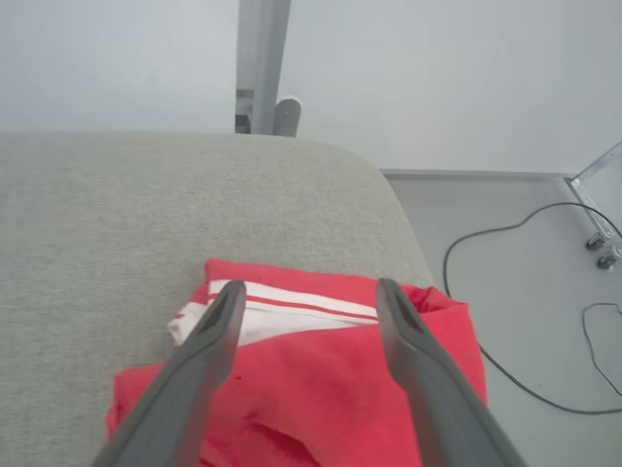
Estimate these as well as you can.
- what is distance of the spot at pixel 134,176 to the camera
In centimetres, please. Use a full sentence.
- The spot at pixel 134,176 appears at a camera distance of 28.2 cm.
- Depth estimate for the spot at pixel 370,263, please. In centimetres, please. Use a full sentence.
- The spot at pixel 370,263 lies at roughly 29.5 cm from the camera.
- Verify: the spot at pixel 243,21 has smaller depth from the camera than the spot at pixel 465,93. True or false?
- True.
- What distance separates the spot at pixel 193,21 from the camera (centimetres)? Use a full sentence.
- The range from the camera to the spot at pixel 193,21 is 36.6 cm.
